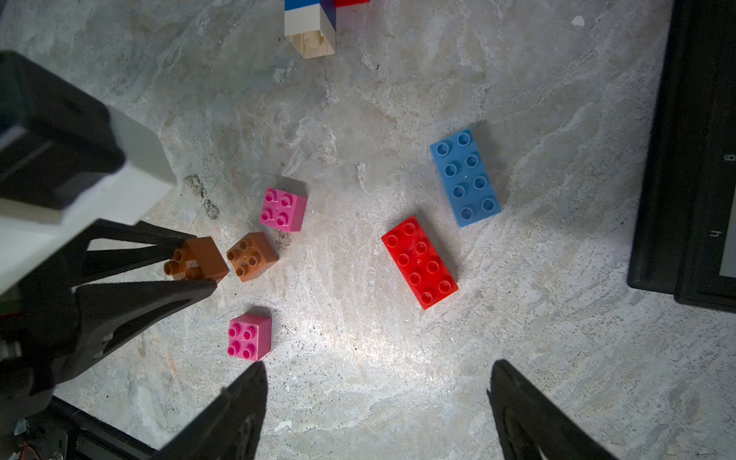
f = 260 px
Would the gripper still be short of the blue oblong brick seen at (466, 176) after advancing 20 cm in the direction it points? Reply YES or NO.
NO.
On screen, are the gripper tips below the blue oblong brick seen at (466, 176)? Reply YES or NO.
YES.
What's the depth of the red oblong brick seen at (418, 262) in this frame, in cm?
20 cm.
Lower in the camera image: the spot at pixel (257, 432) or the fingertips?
The spot at pixel (257, 432).
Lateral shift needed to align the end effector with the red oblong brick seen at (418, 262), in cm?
3 cm right.
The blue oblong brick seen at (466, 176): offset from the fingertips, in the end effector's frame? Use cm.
6 cm right, 3 cm up, 12 cm forward.
